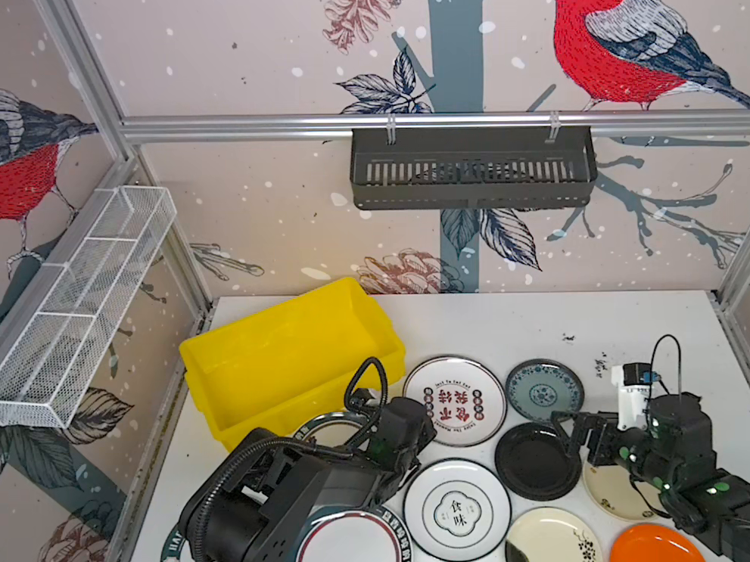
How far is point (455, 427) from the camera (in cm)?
101.5
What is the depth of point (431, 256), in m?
1.23
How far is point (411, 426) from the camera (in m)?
0.79
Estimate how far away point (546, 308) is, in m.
1.24
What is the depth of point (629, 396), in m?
0.76
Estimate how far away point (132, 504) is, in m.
0.99
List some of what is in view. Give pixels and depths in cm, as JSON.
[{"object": "cream plate black brushstroke", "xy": [553, 557], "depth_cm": 86.6}, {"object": "white plate green clover motif", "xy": [456, 511], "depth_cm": 91.2}, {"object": "black glossy plate", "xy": [530, 462], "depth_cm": 96.8}, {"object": "white wire mesh basket", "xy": [101, 262], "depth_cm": 87.3}]
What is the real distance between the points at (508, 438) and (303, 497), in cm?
53.7
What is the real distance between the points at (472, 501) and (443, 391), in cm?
22.6
